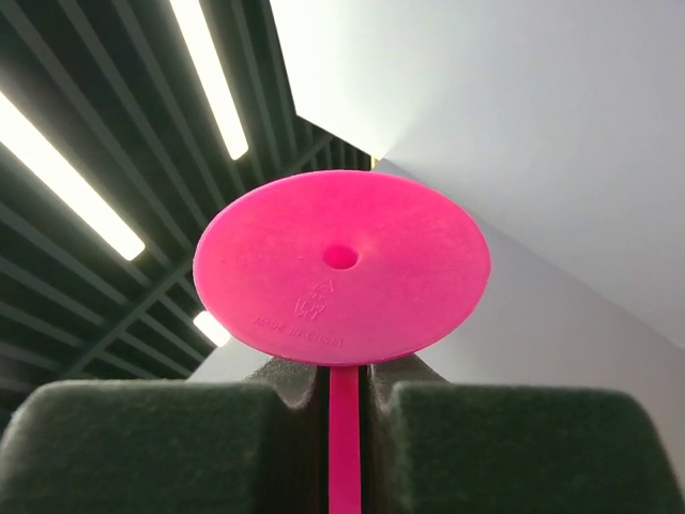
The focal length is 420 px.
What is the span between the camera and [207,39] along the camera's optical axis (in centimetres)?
174.0

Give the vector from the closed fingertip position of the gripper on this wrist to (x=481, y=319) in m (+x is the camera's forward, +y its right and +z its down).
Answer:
(0.704, 0.269, 0.100)

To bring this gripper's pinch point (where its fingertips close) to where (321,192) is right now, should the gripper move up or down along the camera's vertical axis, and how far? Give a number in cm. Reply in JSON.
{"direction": "up", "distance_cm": 3.6}

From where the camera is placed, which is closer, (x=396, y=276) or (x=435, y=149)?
(x=396, y=276)

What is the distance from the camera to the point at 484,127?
2.377 feet

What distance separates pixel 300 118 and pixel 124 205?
1.130m

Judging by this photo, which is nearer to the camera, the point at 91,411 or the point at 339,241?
the point at 91,411

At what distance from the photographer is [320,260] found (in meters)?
0.106

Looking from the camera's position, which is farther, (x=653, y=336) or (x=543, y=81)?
(x=653, y=336)

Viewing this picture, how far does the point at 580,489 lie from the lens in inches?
1.17

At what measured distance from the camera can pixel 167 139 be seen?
6.283 feet

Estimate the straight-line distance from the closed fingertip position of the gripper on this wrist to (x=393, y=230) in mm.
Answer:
45

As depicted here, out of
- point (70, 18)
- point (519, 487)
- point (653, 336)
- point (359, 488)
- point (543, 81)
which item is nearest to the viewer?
point (519, 487)

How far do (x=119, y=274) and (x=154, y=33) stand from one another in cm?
118.8

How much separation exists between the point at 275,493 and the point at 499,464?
22 millimetres

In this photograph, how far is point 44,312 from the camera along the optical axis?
1951mm

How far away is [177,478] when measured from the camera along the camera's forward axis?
3.0 centimetres

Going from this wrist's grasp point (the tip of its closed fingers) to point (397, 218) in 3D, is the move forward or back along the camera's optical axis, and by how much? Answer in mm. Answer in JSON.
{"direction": "back", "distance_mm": 33}

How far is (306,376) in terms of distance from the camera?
0.082 m

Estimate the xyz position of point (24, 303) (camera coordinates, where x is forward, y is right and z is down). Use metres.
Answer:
(1.847, -1.449, 0.182)

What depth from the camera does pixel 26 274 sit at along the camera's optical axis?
1734 mm

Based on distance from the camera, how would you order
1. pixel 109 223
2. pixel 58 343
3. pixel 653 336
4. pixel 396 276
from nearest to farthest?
pixel 396 276, pixel 653 336, pixel 109 223, pixel 58 343

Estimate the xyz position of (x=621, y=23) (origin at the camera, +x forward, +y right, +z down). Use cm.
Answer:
(47.7, 31.3, -27.6)

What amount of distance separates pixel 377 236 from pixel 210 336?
338.8cm

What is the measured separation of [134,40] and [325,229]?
5.816 feet

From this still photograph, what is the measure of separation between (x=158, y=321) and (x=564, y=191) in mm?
2520

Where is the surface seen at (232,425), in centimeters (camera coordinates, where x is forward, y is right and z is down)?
(3.3, -0.9, 1.3)
